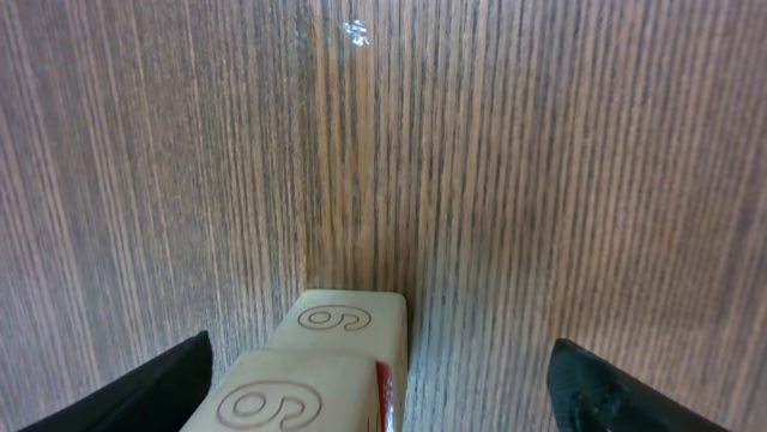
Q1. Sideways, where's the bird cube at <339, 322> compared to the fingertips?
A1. left: 0.9 centimeters

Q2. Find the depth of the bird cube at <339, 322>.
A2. about 9.2 centimeters

